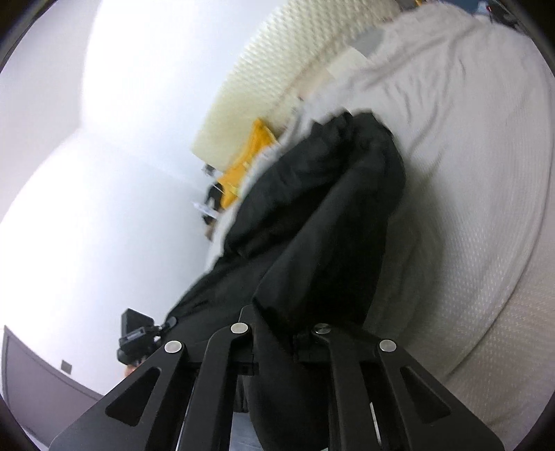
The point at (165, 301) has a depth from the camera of 1.39 m.
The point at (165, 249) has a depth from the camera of 1.56 m.
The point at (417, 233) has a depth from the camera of 0.23 m.
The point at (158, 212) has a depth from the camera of 1.63 m.
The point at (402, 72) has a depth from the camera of 0.37 m.
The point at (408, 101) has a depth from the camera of 0.33 m.
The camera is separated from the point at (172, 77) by 1.06 m.
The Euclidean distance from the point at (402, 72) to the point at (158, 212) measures 1.87 m.
